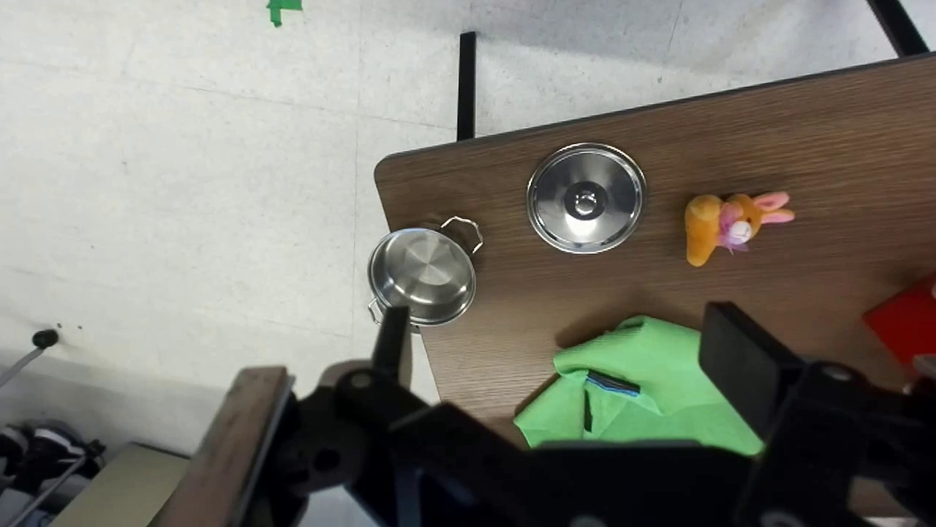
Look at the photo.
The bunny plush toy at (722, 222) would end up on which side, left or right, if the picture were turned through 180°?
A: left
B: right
A
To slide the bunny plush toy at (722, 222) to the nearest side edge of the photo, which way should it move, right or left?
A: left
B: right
B
